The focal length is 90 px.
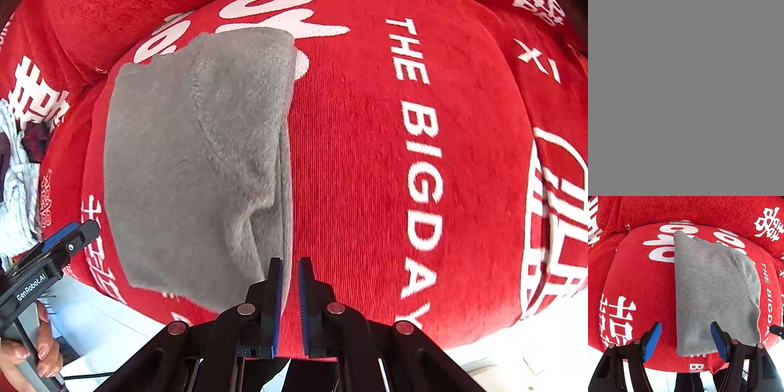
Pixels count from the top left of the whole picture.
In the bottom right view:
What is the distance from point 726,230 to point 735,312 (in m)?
0.34

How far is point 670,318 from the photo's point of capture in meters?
0.20

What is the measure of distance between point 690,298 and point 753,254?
0.34 metres

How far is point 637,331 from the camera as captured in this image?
0.619 feet

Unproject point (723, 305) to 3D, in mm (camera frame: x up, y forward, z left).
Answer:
(-21, 173, -74)

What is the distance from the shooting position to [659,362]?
188mm

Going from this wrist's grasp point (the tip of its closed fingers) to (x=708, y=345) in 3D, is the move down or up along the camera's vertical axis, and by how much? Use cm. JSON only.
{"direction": "down", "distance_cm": 6.4}

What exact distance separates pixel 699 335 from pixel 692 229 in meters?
0.34

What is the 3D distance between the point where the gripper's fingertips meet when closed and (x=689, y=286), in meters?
0.07

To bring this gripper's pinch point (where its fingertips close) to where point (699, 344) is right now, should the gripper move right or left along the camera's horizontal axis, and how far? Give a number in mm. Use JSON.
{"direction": "right", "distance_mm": 28}

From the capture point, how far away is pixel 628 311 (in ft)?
0.64

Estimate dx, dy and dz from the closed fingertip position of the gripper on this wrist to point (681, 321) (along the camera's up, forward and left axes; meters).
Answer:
(-0.009, 0.038, 0.007)

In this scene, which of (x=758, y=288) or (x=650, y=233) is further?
(x=650, y=233)

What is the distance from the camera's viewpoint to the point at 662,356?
0.19 m

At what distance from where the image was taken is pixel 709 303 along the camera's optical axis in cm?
17.0

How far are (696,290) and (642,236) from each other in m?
0.28

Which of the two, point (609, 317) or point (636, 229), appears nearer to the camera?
point (609, 317)

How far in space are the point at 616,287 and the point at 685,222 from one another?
0.34 m

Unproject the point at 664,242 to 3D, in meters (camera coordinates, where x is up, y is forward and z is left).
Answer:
(0.162, 0.252, 0.067)

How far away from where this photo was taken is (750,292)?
0.18 m

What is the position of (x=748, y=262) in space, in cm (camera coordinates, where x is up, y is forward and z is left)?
(8.8, 19.9, -17.0)

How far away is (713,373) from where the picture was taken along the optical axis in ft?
0.67

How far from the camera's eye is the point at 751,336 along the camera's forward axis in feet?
0.55

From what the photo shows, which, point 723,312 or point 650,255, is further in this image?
point 650,255

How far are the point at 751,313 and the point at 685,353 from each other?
17.6cm
